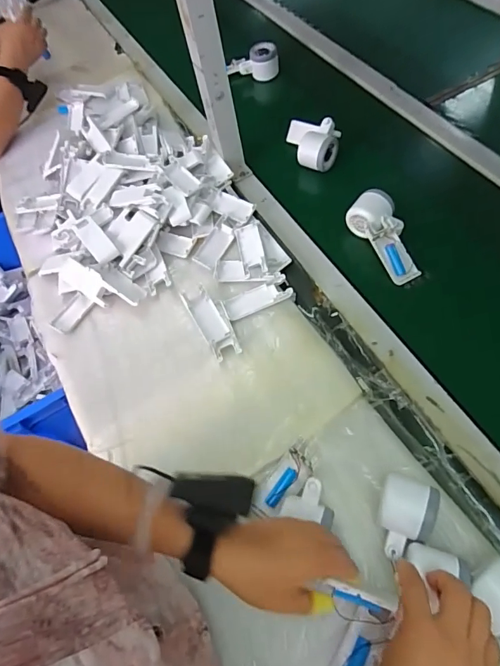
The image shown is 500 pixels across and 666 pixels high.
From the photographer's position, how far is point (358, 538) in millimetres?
484

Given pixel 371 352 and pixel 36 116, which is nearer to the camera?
pixel 371 352

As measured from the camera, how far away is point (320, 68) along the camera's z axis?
0.94 metres

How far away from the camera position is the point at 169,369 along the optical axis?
0.63 meters

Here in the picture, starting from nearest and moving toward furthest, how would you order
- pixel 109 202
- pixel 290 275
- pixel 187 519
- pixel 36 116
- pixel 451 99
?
pixel 187 519 < pixel 290 275 < pixel 109 202 < pixel 451 99 < pixel 36 116

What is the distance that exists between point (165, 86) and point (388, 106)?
499 millimetres

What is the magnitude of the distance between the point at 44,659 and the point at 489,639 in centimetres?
33.4

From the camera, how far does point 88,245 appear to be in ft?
2.31

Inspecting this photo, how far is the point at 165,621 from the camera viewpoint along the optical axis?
36.6 cm

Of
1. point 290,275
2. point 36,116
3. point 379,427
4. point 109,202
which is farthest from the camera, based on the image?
point 36,116

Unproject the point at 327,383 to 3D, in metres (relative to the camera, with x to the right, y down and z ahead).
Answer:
(0.101, 0.065, 0.563)

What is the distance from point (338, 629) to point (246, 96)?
1.00m

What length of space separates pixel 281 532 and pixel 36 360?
71.3 centimetres

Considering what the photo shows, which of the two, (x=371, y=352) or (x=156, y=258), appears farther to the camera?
(x=156, y=258)

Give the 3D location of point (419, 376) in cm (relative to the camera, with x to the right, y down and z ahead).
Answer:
(22.2, 5.6, 57.3)

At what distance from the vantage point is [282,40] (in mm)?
1017

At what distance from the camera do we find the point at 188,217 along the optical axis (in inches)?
28.49

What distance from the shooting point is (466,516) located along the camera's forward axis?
479 millimetres

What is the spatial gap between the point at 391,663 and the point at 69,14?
161.9 cm

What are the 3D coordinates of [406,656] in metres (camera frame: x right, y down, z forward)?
(0.121, 0.250, 0.335)

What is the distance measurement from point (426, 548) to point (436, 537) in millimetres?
24

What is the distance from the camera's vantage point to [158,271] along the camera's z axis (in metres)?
0.70

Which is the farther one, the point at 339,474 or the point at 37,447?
the point at 339,474
